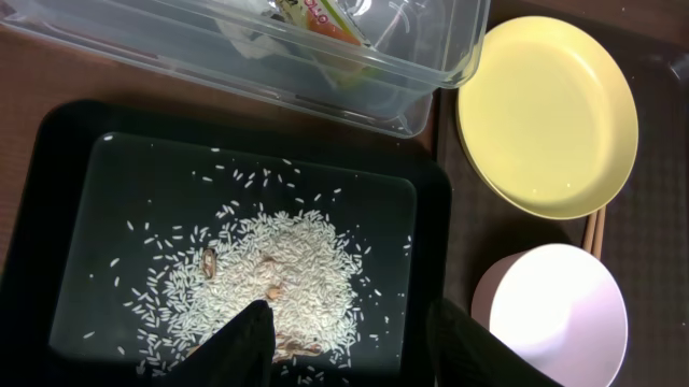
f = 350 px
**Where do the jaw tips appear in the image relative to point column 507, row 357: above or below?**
above

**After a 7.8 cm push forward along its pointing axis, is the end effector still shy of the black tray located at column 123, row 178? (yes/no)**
yes

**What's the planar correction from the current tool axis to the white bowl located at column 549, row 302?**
right: 18 cm / down: 15 cm

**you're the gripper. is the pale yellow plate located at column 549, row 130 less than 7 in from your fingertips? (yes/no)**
no

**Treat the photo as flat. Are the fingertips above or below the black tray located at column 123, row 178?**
below

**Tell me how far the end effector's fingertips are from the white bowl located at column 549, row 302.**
approximately 28 cm

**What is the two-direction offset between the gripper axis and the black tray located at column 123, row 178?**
left: 16 cm / down: 3 cm

